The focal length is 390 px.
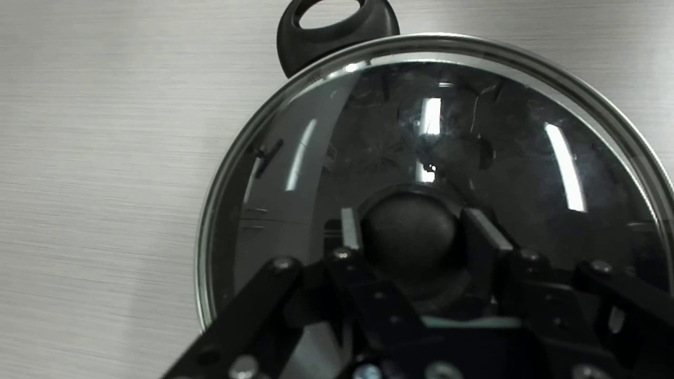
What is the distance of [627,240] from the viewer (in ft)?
0.588

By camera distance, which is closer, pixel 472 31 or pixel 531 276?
pixel 531 276

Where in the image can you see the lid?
(447, 137)

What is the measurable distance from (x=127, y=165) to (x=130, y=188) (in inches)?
1.01

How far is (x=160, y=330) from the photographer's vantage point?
1.095 feet

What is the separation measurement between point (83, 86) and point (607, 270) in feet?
1.638

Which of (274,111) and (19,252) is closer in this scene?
(274,111)

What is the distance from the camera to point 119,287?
35.3 cm

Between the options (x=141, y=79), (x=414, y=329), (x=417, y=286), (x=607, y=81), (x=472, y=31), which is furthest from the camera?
(x=141, y=79)

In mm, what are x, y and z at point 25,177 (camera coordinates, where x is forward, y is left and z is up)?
(410, 332, 15)

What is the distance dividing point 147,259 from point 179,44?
22.9 cm

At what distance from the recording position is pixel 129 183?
0.382 metres

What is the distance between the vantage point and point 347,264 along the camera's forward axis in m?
0.121

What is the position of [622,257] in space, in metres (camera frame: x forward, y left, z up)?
(0.178, -0.131, -0.031)

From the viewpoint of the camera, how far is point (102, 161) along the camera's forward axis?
0.395 m

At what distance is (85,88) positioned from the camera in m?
0.427

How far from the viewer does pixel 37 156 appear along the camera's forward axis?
1.360 feet

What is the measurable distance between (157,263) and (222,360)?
30.6 centimetres
